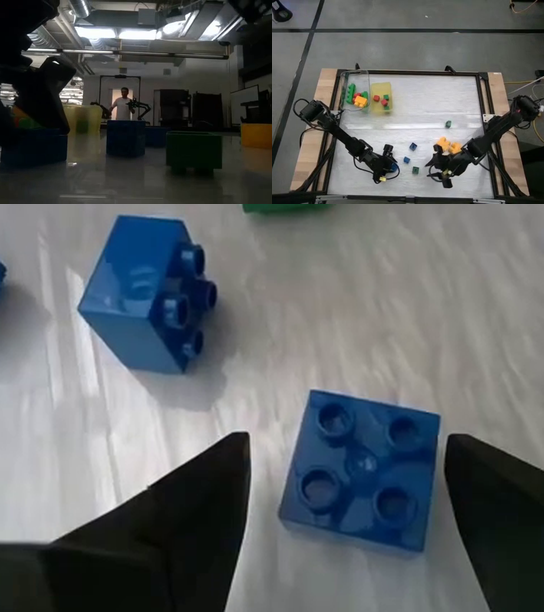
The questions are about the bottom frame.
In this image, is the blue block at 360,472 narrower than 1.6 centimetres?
No.
